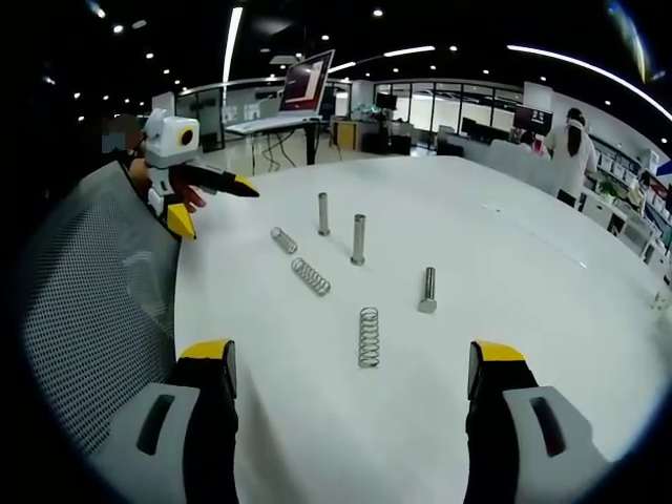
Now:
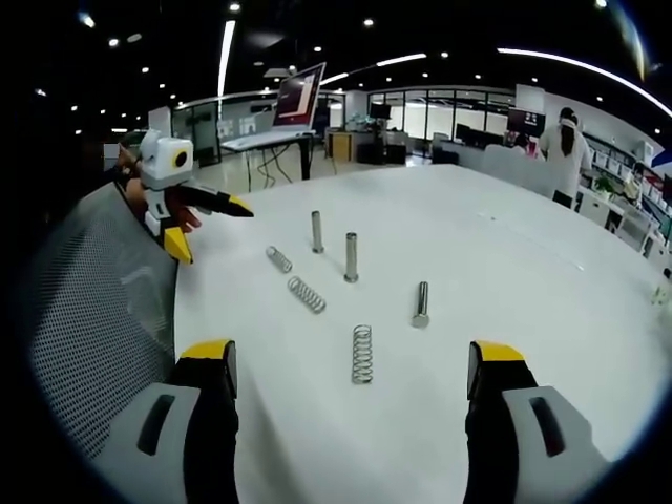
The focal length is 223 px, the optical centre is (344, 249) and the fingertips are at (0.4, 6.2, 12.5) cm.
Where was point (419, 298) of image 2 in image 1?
[426, 283]
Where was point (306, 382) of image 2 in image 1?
[309, 366]
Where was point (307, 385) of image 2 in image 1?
[310, 369]
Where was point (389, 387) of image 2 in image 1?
[394, 373]
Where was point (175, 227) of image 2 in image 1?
[179, 203]
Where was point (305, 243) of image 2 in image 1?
[310, 225]
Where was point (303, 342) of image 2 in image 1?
[308, 325]
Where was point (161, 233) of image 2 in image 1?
[164, 210]
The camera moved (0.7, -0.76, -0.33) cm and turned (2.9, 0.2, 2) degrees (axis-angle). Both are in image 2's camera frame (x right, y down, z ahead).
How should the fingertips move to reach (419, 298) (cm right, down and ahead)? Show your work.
Same point in image 1: (426, 283)
Lens distortion: small
With the camera's turn undone = (426, 283) rotated by (-2.9, -0.2, -2) degrees = (427, 292)
Disparity in x = 427 - 419 = 8 px, too small to triangulate
Depth by eye ≈ 22.3 cm
Right of the camera ≈ 8.0 cm
Down from the camera ≈ 5.2 cm
From the fingertips = (right, down, depth) - fingertips = (8.0, 5.2, 22.3) - (0.4, 6.2, 12.5) = (7.6, -1.0, 9.8) cm
Between the fingers? no
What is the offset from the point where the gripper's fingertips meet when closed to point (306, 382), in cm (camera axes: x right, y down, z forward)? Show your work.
Same point in image 1: (309, 366)
Lens distortion: too large to triangulate
Depth by eye ≈ 15.0 cm
Right of the camera ≈ -3.0 cm
Down from the camera ≈ 10.4 cm
From the fingertips = (right, down, depth) - fingertips = (-3.0, 10.4, 15.0) - (0.4, 6.2, 12.5) = (-3.4, 4.2, 2.5) cm
Between the fingers? no
